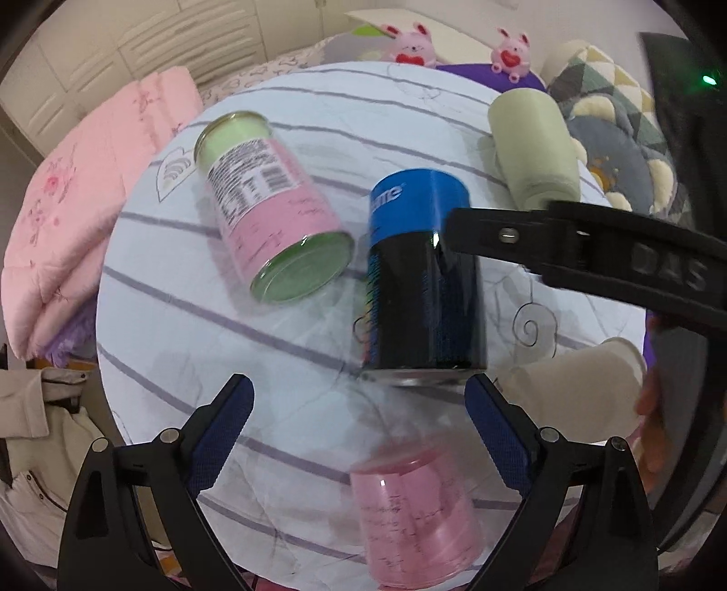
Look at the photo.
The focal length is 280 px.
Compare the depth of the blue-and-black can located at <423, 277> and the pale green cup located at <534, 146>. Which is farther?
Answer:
The pale green cup
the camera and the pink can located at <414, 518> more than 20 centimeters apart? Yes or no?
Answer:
No
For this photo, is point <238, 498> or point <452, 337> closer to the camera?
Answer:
Point <452, 337>
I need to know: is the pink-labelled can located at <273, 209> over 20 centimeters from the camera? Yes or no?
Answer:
No
